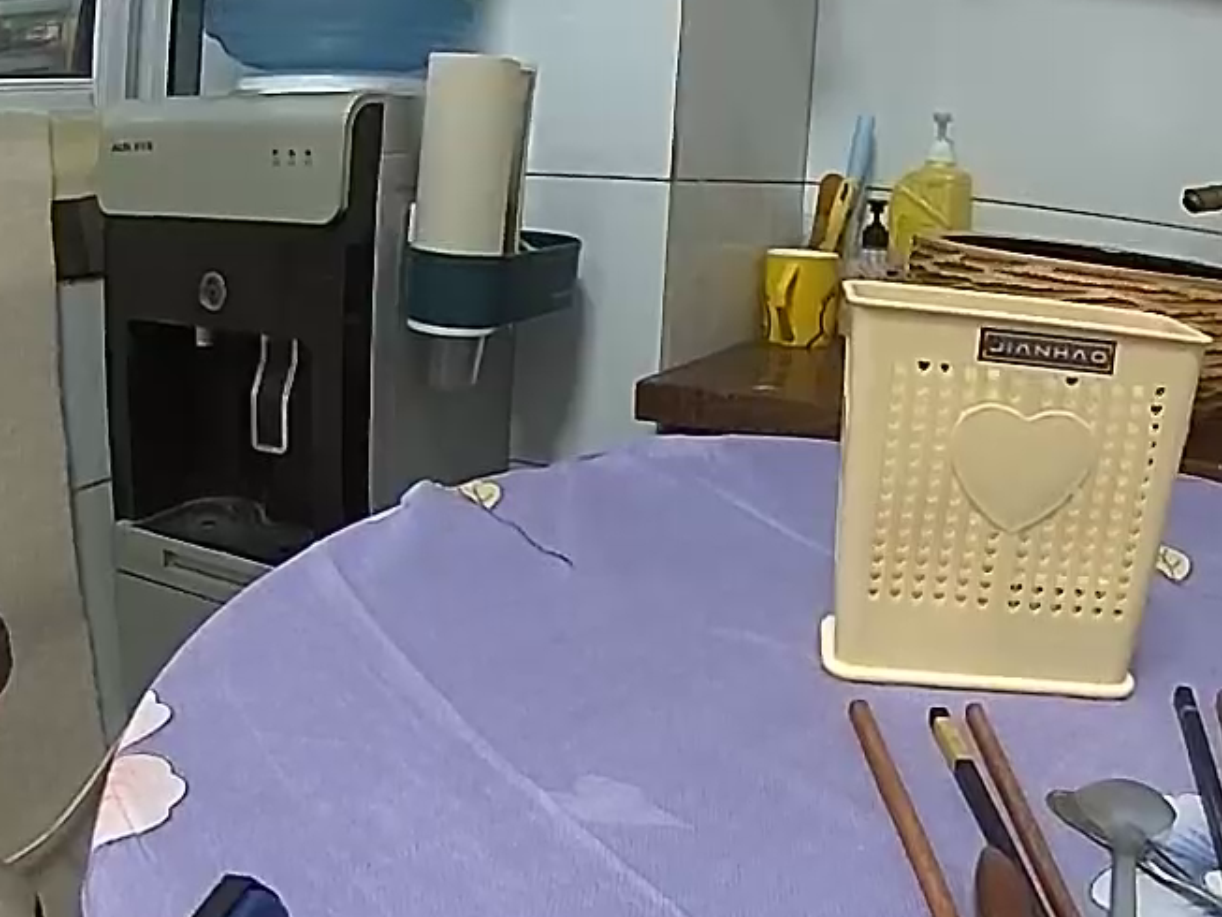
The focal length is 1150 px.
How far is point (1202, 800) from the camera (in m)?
0.38
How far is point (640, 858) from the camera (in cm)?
33.5
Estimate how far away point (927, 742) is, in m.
0.42
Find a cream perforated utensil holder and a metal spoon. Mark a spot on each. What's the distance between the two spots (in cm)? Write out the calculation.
Cream perforated utensil holder: pixel (1017, 435), depth ≈ 42.7 cm
Metal spoon: pixel (1121, 815), depth ≈ 36.0 cm
Difference in the image plane ≈ 13.3 cm
Depth difference = 42.7 - 36.0 = 6.7 cm
Total distance = √(difference in the image plane² + depth difference²) = √(13.3² + 6.7²) = 14.9 cm
